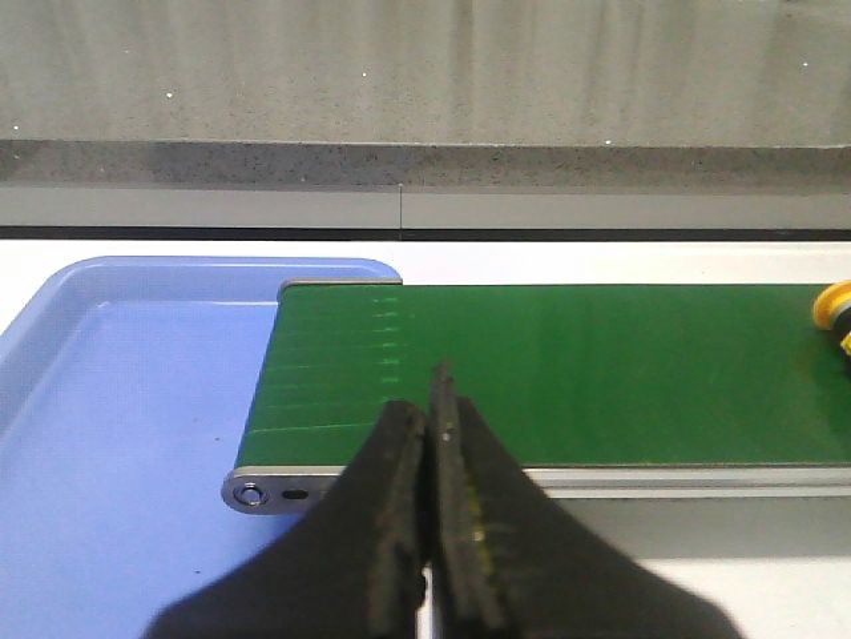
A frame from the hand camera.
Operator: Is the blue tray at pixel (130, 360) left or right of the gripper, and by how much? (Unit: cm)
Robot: Left by 19.8 cm.
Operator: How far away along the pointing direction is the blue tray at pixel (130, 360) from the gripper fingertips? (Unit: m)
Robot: 0.313 m.
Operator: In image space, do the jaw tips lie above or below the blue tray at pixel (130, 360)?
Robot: Below.
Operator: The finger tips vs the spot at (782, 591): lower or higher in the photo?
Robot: Higher.
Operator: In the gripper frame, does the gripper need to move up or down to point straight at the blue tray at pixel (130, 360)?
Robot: Down.
